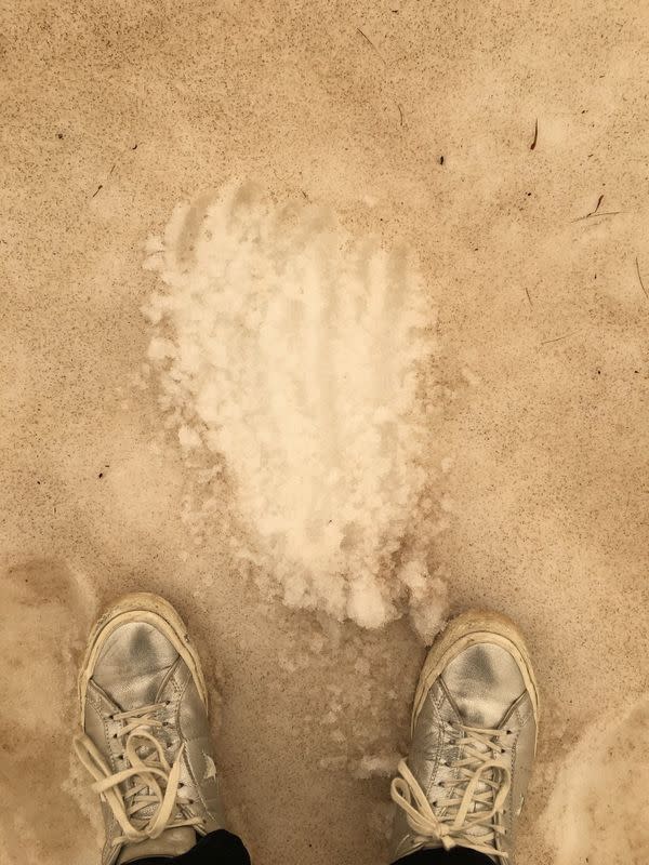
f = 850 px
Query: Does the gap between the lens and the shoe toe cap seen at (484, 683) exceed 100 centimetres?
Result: no
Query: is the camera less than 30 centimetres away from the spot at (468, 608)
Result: no
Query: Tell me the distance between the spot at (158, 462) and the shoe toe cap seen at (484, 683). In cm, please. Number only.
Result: 32.8
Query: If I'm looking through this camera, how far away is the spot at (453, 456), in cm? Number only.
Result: 71.2
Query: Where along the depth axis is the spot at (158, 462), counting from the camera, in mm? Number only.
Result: 713
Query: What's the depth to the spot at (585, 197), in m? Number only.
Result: 0.705
